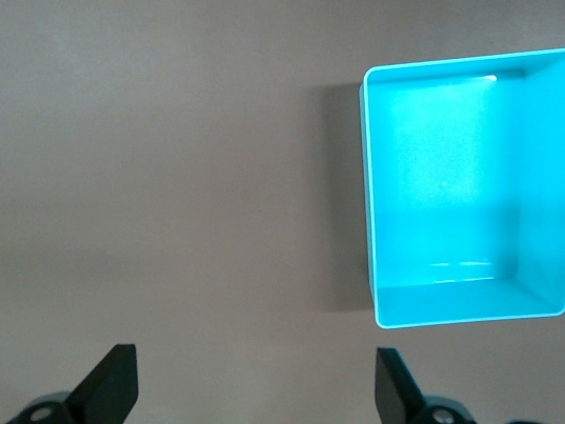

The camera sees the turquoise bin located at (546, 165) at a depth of 20 in.
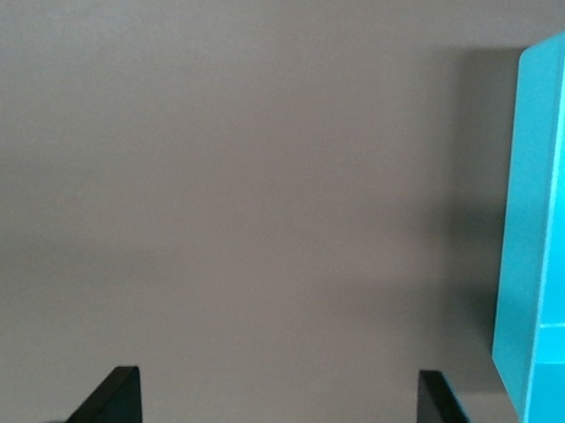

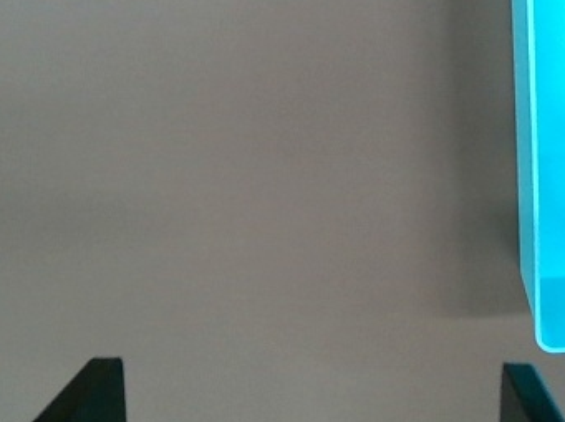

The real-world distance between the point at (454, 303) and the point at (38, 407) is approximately 17 in.
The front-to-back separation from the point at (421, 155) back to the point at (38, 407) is 6 in.
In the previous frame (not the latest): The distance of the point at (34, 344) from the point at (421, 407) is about 18 in.
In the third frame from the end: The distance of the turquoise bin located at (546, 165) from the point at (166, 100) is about 20 in.
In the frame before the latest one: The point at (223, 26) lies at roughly 16 in from the camera.
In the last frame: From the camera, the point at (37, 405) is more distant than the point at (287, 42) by 6 in.
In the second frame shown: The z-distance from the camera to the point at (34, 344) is 19 in.
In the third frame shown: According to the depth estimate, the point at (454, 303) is 23 in from the camera.
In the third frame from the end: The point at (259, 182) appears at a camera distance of 23 in.
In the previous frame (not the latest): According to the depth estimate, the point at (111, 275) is 18 in from the camera.
